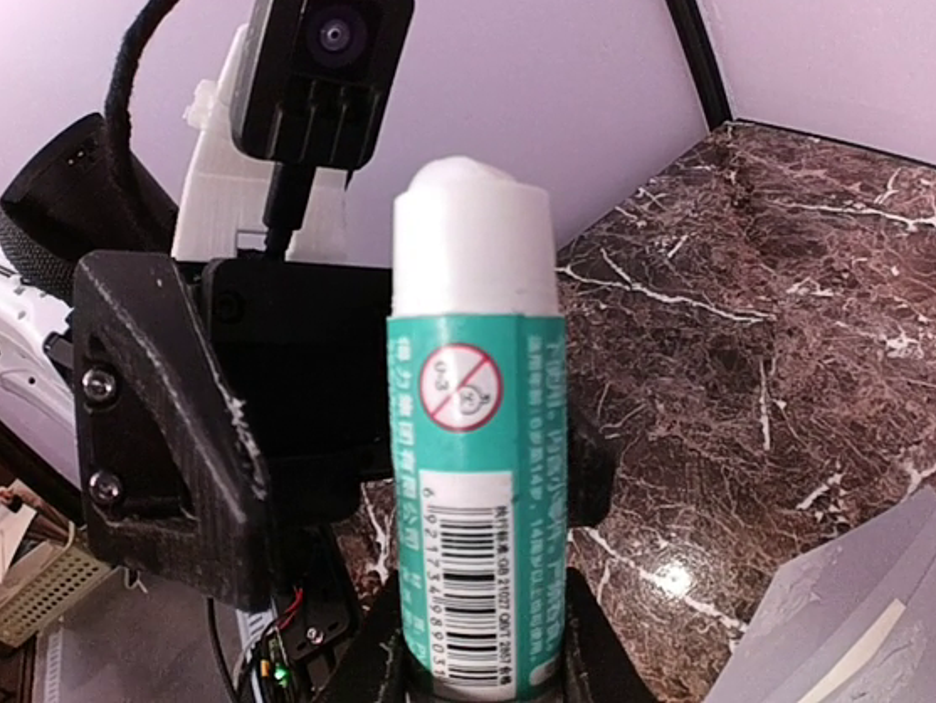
Q: how far is the envelope at column 913, row 609 off the gripper centerline, left or right in inches?
A: 9.9 in to the right
Q: what is distance of the envelope at column 913, row 609 to the camera
Use inches.
A: about 9.3 in
Q: Up or down in the image to point at the green label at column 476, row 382?
A: up
